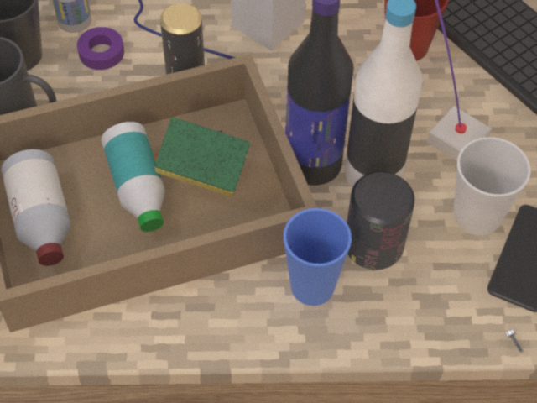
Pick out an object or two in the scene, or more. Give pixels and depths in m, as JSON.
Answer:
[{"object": "sponge", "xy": [201, 156], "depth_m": 1.216}, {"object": "can", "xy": [182, 38], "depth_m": 1.271}]

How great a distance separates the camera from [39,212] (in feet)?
3.898

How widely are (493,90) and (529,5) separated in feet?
0.580

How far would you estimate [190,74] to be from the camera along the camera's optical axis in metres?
1.300

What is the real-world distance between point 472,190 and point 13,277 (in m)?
0.555

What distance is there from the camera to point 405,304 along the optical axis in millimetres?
1203

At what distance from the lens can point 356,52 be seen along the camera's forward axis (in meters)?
1.424

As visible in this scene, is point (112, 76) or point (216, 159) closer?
point (216, 159)

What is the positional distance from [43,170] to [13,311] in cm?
18.3

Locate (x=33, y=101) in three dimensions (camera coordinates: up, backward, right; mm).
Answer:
(131, -1321, -308)

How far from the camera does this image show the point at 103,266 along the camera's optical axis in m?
1.141

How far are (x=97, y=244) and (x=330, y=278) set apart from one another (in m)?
0.300

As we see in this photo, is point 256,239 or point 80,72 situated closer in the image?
point 256,239

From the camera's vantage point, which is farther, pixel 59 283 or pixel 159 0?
pixel 159 0

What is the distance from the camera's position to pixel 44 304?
3.773 ft

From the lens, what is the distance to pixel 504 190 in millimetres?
1251

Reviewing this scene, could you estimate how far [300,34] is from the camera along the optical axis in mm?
1443

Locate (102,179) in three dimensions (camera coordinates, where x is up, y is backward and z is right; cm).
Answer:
(2.9, -129.5, -21.3)
